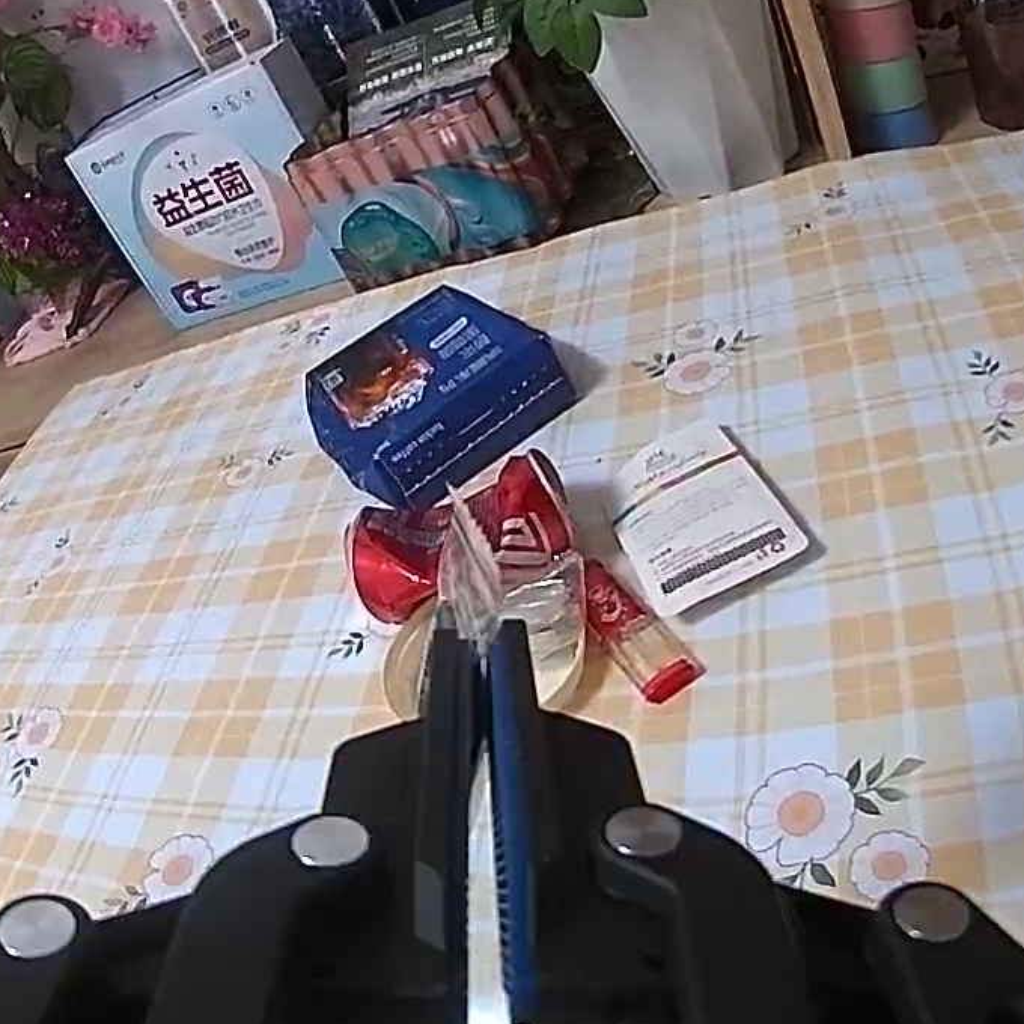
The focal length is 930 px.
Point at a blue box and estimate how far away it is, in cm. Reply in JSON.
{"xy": [497, 371], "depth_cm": 50.4}
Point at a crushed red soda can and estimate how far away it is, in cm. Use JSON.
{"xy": [523, 514], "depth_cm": 39.7}
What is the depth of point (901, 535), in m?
0.359
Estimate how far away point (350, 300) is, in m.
0.781
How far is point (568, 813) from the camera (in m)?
0.086
